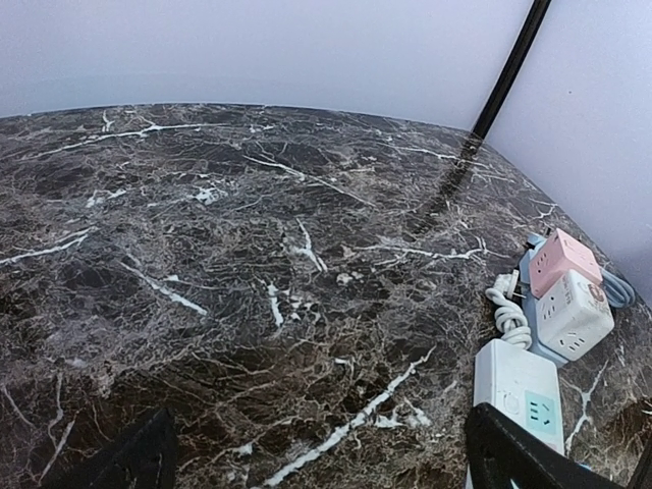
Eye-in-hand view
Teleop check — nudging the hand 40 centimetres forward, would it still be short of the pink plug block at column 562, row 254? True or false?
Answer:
false
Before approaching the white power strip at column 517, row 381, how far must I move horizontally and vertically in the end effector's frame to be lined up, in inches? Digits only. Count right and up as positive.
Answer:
[+6.0, -4.0]
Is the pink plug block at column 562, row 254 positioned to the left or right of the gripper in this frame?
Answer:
right
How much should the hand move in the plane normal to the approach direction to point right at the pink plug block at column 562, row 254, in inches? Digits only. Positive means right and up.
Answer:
[+9.5, -1.5]
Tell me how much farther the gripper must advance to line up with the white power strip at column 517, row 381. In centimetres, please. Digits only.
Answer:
10.4
